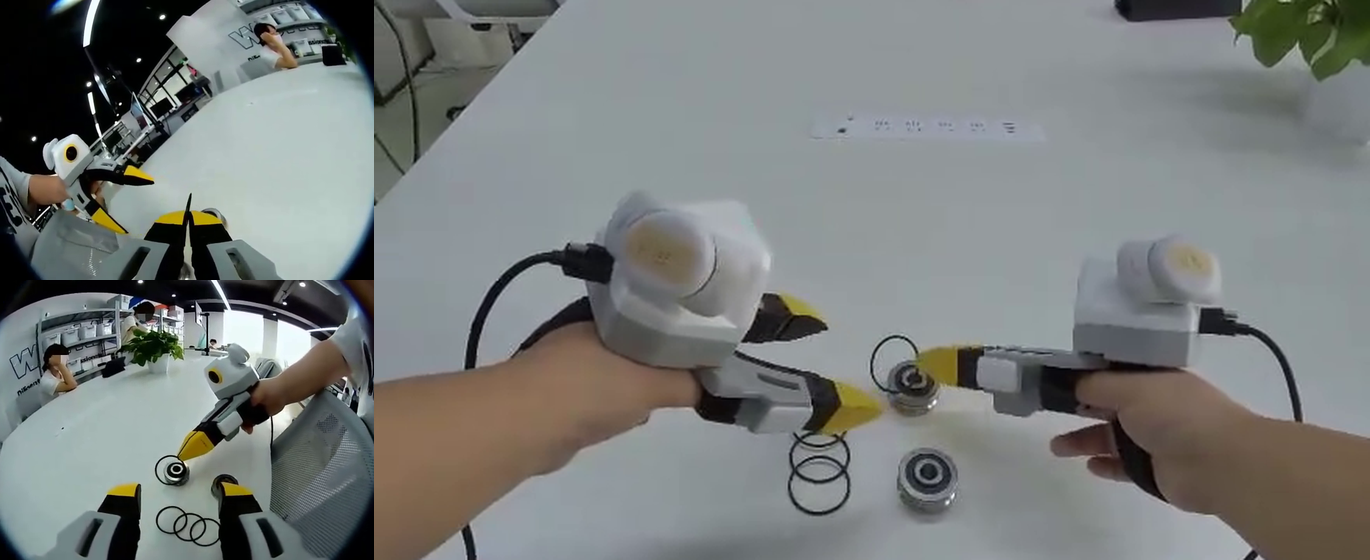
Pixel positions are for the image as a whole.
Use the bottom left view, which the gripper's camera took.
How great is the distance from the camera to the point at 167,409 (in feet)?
1.302

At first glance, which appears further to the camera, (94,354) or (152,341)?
(94,354)

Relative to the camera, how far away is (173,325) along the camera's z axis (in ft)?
11.949

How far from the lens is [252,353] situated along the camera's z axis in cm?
421.9

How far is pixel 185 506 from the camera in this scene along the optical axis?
0.163m

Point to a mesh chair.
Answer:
(325,459)

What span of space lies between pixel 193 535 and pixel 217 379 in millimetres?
233

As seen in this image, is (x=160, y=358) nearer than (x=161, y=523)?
No

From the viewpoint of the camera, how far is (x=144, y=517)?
143 millimetres

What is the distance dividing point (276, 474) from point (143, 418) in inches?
14.28

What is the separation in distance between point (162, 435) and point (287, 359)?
5.561 meters

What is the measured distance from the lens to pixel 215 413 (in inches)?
8.46

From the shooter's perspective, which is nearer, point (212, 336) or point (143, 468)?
point (143, 468)

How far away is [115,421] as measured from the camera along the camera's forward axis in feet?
1.129

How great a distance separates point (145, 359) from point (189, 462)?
2.273 feet

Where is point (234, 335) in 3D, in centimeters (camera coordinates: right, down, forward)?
(185.1, -329.4, 417.3)

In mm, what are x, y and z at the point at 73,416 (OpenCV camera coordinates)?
(-440, -21, 376)

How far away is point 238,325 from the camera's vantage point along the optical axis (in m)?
3.897
